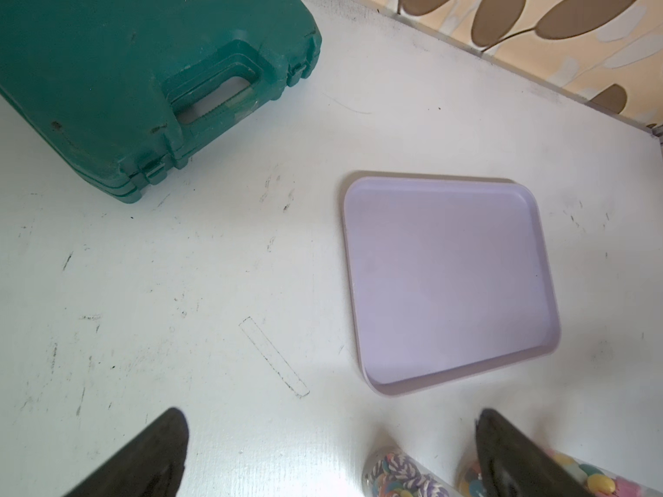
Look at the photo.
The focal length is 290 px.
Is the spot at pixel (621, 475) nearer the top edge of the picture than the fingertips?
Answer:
no
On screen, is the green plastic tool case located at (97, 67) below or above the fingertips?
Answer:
above
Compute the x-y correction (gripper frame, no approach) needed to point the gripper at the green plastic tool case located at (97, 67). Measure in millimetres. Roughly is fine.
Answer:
left by 167 millimetres, up by 108 millimetres
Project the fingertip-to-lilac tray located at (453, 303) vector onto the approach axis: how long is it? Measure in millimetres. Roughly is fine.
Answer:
229 millimetres
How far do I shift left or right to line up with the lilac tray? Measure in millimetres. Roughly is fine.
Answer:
right by 145 millimetres
